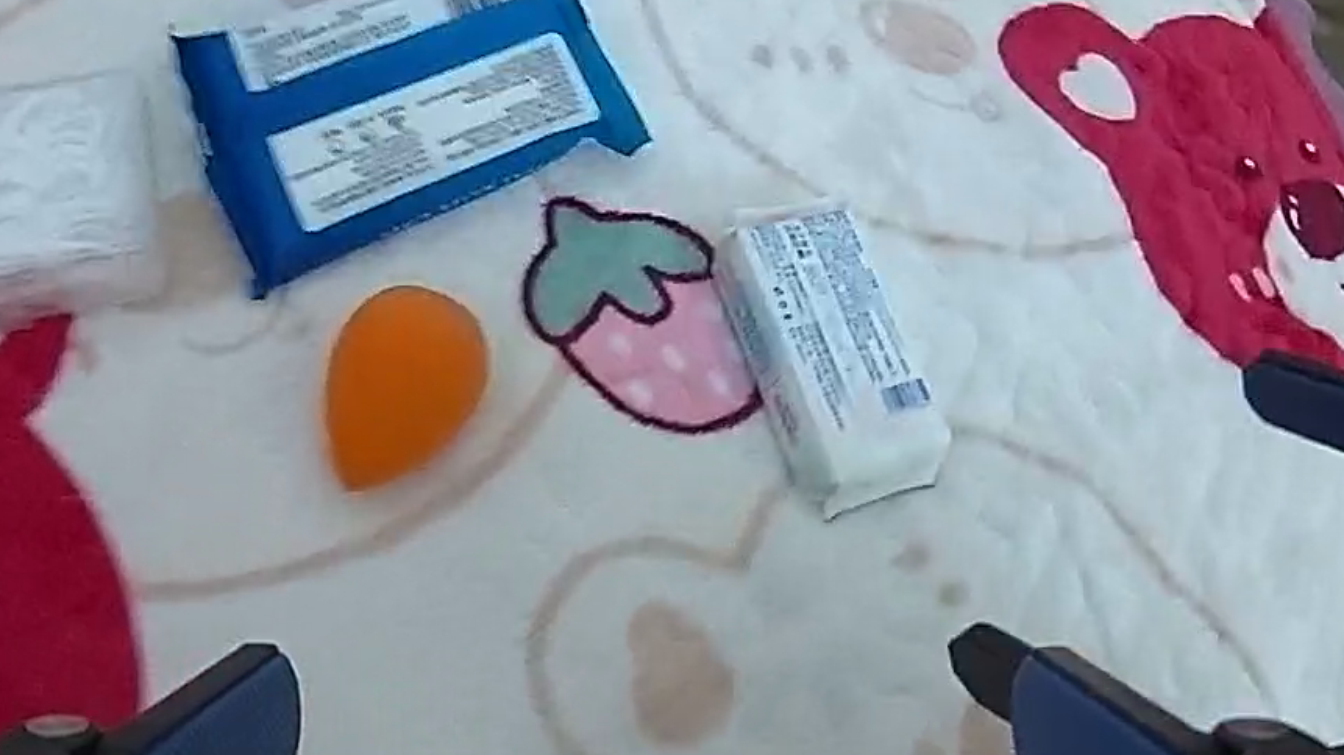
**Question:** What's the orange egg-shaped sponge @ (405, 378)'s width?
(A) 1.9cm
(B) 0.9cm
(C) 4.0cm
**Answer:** (C) 4.0cm

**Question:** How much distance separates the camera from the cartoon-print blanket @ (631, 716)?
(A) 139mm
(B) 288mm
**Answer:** (B) 288mm

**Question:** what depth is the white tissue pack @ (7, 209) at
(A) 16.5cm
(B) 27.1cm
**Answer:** (B) 27.1cm

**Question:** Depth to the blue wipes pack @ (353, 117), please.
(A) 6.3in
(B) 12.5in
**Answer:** (B) 12.5in

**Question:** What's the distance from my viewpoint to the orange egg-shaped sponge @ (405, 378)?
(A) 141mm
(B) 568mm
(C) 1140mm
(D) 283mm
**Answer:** (D) 283mm

